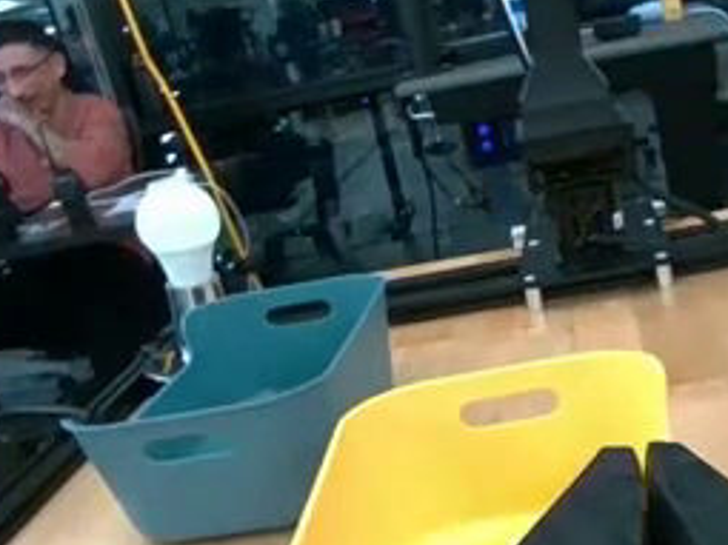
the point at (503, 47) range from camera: 4.6 feet.
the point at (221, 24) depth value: 11.9 feet.
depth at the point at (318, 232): 12.2 feet.
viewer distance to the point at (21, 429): 2.2 feet.
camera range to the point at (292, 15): 11.8 feet.
